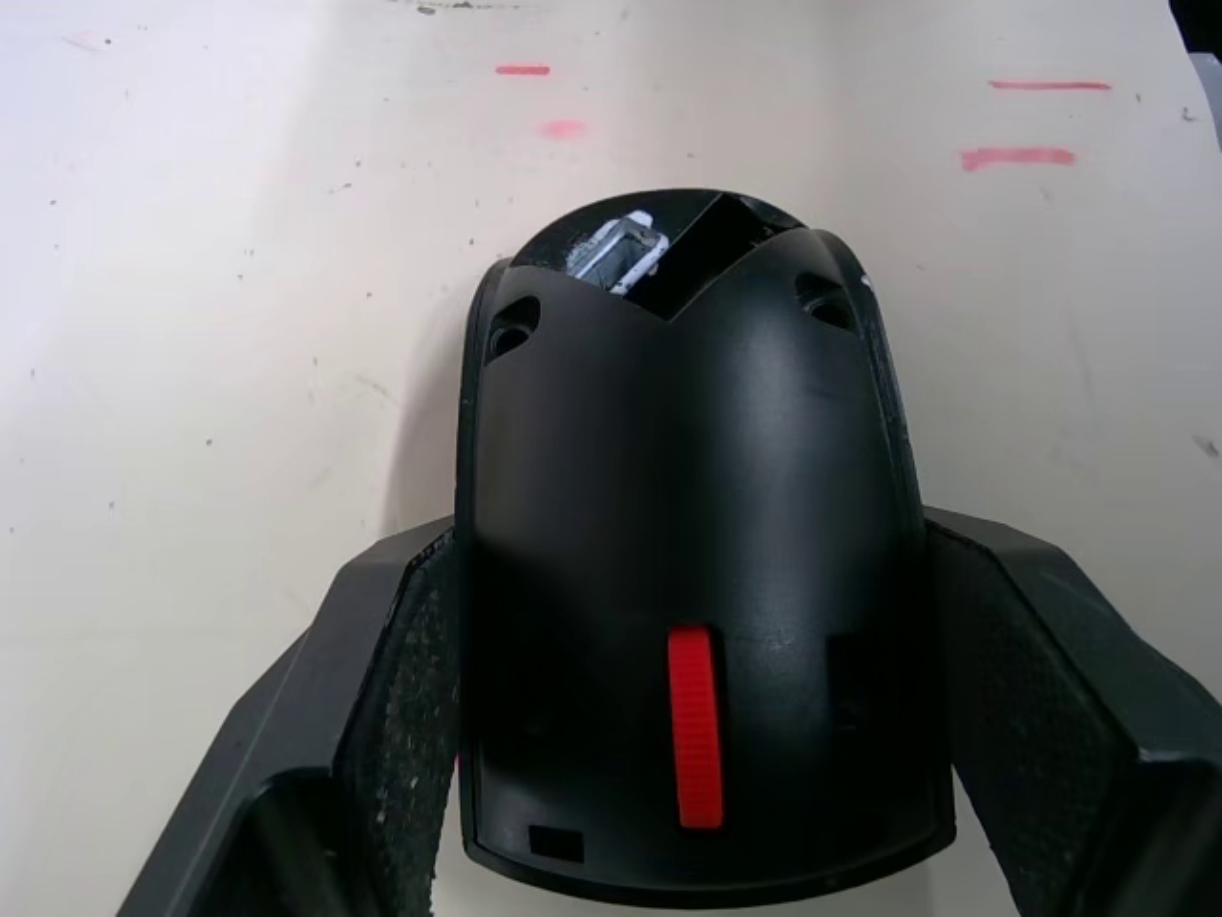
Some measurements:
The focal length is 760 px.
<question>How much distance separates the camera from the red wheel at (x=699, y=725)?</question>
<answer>7.4 centimetres.</answer>
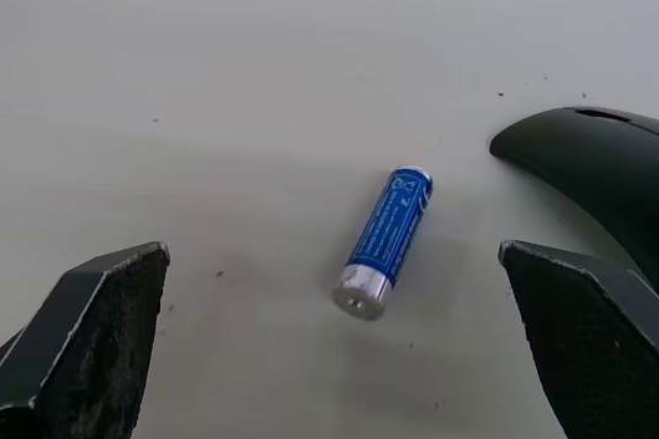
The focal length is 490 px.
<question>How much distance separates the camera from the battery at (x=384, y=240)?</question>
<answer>13.3 centimetres.</answer>
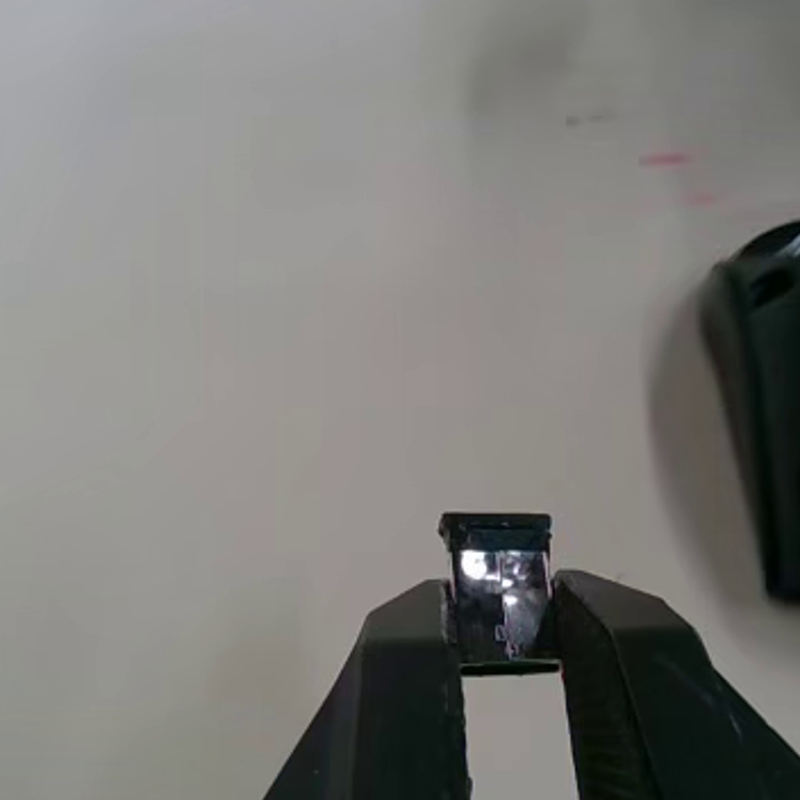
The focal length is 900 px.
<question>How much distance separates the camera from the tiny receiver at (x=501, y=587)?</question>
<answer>10.1 centimetres.</answer>
